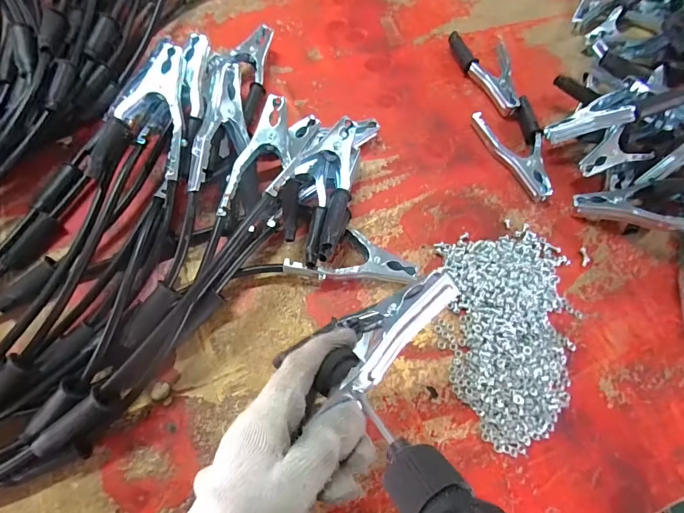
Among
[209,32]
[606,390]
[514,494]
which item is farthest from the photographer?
[209,32]

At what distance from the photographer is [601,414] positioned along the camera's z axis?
1.238ft

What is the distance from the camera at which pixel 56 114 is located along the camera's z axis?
0.46 metres

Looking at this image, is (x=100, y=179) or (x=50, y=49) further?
(x=50, y=49)

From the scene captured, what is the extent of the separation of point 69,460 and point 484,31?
733 millimetres

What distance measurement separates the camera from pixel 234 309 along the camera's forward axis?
40.4 cm

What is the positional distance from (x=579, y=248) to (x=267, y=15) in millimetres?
540

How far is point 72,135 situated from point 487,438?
56.9 centimetres

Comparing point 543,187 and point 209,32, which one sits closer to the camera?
point 543,187

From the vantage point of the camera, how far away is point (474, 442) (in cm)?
36.4

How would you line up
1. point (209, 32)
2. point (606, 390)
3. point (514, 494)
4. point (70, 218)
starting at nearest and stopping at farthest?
1. point (514, 494)
2. point (606, 390)
3. point (70, 218)
4. point (209, 32)

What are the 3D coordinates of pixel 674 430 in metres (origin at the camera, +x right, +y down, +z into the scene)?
(0.323, 0.169, 0.373)

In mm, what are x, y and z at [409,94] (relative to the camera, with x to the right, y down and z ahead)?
(92, -220, 529)

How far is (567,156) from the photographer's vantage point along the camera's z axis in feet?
1.64

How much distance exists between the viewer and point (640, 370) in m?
0.40

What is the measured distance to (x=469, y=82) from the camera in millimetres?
547

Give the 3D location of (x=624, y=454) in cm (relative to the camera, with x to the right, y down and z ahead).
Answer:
(26.6, 18.6, 36.4)

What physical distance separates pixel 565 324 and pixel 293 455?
13.09 inches

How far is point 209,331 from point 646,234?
0.51 meters

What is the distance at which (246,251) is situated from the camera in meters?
0.39

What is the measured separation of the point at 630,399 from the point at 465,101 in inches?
15.76

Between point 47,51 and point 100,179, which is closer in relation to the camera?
point 100,179

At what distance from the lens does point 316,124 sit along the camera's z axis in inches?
17.80
